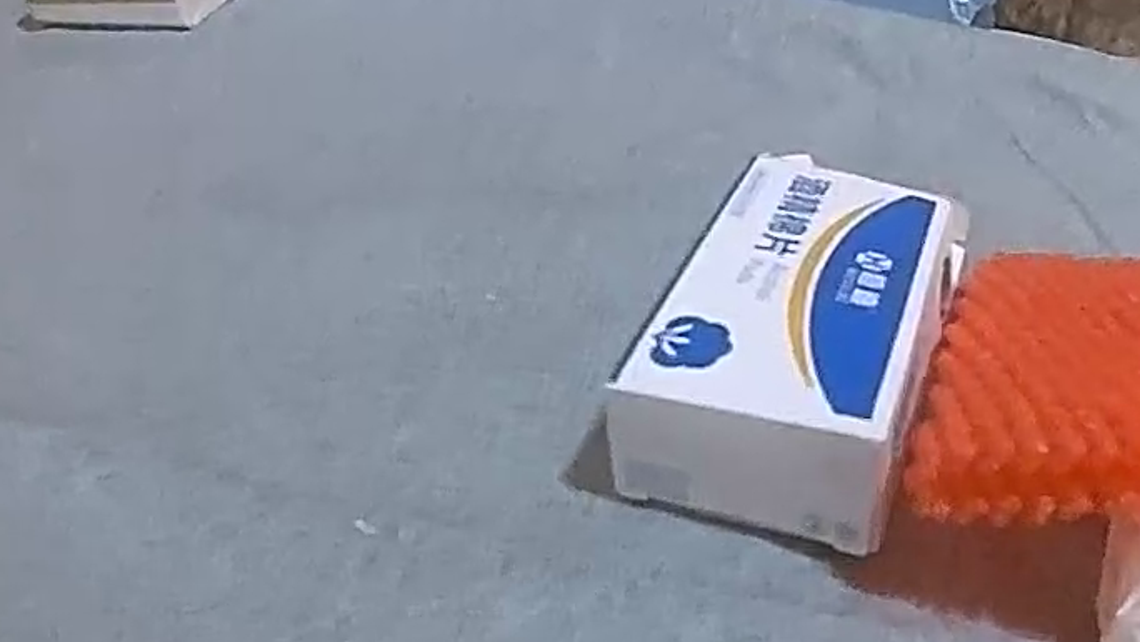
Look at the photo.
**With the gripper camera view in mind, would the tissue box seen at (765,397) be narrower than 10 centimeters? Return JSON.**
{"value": true}

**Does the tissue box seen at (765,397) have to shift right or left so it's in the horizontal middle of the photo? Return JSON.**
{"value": "left"}

